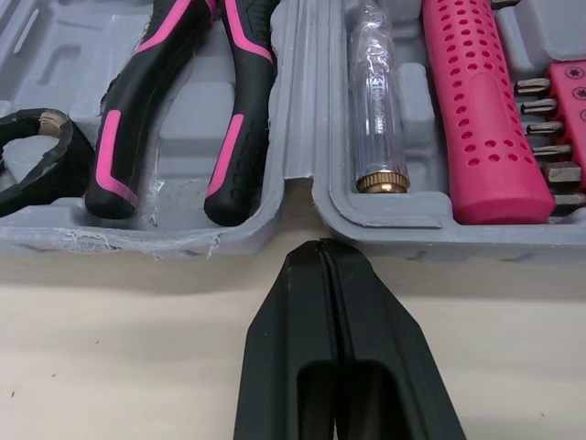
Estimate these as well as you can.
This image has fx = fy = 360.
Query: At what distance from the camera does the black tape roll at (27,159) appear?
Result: Estimated at 124 mm.
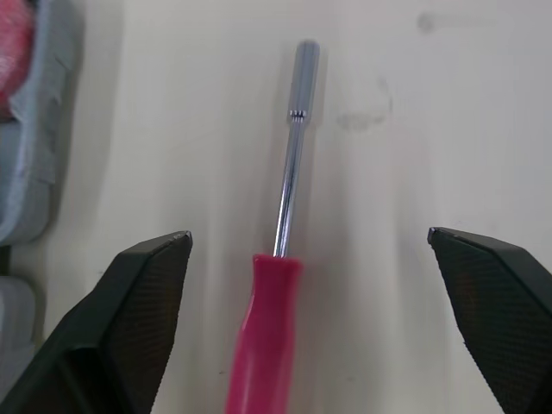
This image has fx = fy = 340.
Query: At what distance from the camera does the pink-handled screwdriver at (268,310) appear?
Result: Estimated at 116 mm.
